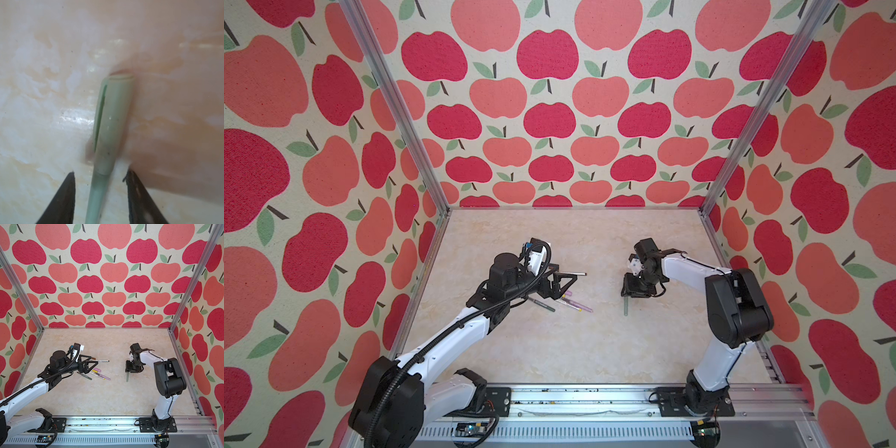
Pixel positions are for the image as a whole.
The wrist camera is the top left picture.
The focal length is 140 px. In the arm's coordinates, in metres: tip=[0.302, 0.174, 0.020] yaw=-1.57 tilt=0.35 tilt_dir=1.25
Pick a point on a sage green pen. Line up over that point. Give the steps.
Sage green pen: pixel (112, 118)
Spot straight below the gripper: (100, 178)
Offset right in the picture ≈ 0.008 m
Offset up in the picture ≈ 0.043 m
Picture right, in the arm's axes = (cos(yaw), sin(yaw)) = (cos(-1.57), sin(-1.57)) = (0.001, -1.000)
Picture up, in the arm's axes = (-sin(yaw), cos(yaw)) = (1.000, 0.001)
Move = offset right × picture right + offset up × picture up = 0.008 × (0.001, -1.000) + 0.043 × (1.000, 0.001) = (0.043, -0.008) m
Goal = tip + move = (0.302, 0.174) + (0.043, -0.008) = (0.345, 0.166) m
Length of the move = √(0.043² + (-0.008)²) = 0.044 m
Lined up already (within 0.02 m)? 0.044 ≥ 0.02, so no
